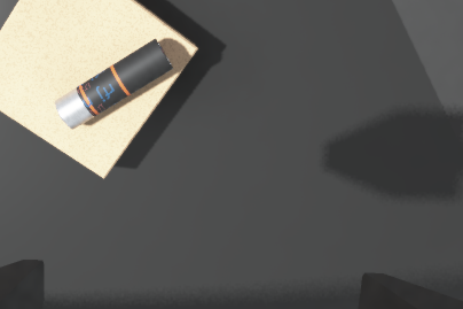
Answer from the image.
### Align with the battery at (114,84): left or right?
Left.

### What forward advance puts the fingertips level with the box at (71,51) in centimetres?
12.0 cm.

### in gripper frame, up/down to the box at (71,51) in centimetres?
Up: 5.2 cm.

